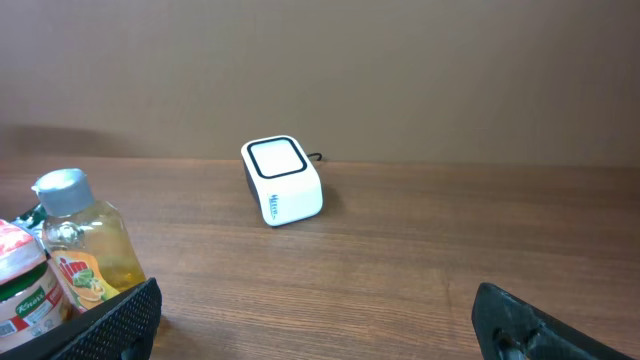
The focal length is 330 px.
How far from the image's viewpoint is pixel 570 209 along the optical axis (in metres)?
0.45

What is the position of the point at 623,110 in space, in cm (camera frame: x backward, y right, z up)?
(-51.0, 48.7, 10.9)

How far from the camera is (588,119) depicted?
1.722ft

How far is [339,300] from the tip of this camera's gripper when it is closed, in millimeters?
250

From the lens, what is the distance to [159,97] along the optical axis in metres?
0.64

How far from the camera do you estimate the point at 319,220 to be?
459 millimetres

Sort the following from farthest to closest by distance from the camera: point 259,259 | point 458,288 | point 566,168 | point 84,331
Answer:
point 566,168, point 259,259, point 458,288, point 84,331

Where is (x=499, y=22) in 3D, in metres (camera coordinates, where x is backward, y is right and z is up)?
(-0.482, 0.274, 0.235)

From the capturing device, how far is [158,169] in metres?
0.65

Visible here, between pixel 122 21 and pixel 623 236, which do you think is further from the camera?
pixel 122 21

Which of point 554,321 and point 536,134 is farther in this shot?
point 536,134

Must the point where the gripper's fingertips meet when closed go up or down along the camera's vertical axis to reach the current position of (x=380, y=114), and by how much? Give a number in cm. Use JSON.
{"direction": "up", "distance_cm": 15.1}

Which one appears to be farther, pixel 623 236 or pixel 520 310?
pixel 623 236

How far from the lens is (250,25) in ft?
1.78

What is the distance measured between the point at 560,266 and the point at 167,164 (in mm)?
669

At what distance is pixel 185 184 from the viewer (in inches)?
22.94

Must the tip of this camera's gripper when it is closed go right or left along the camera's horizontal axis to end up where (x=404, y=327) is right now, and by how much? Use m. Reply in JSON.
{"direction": "right", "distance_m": 0.081}

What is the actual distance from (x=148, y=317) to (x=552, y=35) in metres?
0.61

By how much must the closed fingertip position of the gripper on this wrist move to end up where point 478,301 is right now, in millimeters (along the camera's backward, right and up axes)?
(2, 47, 0)

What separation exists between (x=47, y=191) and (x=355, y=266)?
0.949ft

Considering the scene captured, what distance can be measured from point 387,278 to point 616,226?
1.036ft

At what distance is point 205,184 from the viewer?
57.9 cm

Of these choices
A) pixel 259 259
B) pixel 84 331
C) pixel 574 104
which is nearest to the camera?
pixel 84 331

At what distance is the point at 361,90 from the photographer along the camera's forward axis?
56.5 centimetres

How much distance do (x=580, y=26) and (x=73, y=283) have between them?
0.69m

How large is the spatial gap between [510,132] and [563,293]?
31.8 centimetres

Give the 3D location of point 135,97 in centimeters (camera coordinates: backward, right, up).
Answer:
(-64.7, -36.4, 16.4)
